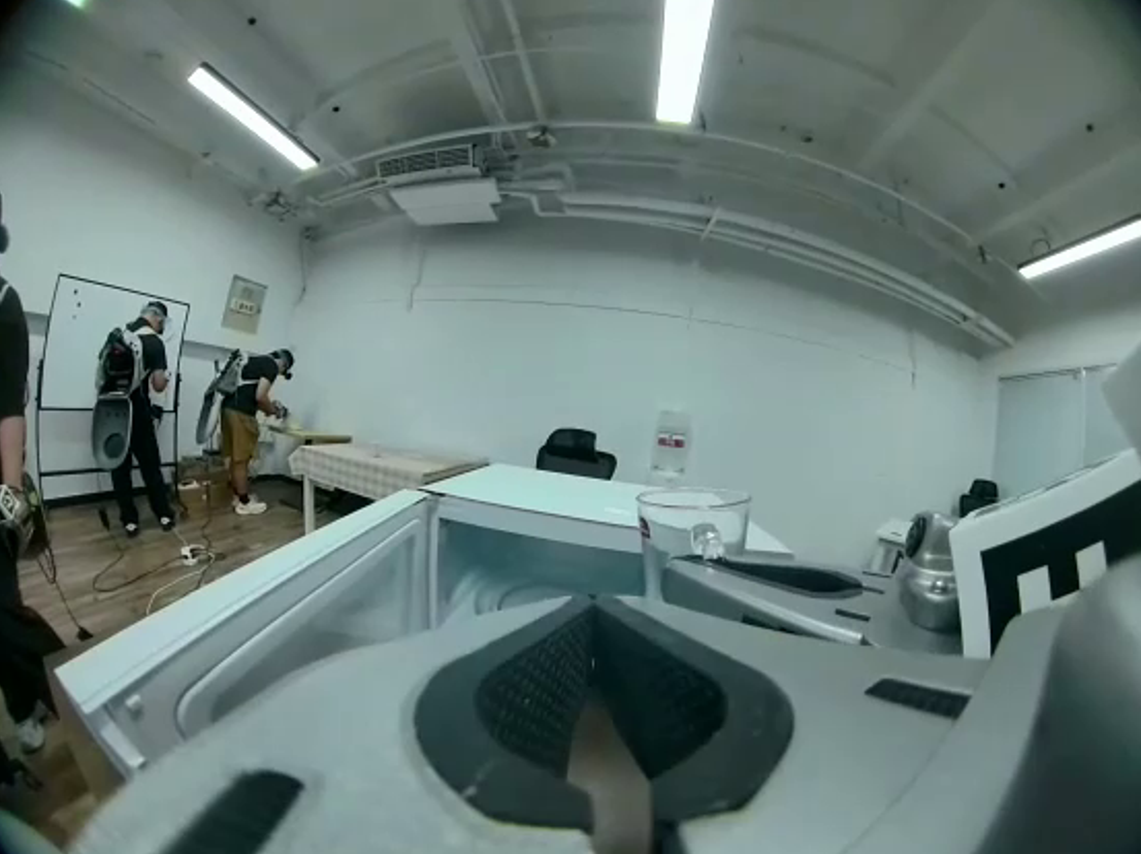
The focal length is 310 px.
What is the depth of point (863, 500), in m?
2.408
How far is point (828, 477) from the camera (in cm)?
243.5
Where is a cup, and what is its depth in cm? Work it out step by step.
Pixel: (704, 522)
Endpoints: (642, 544), (743, 544)
Apparent span = 743 - 642 = 101 px
Real span ~ 6.1 cm
Distance = focal length * real span / apparent span = 310 * 6.1 / 101 = 18.7 cm
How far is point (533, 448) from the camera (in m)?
2.623
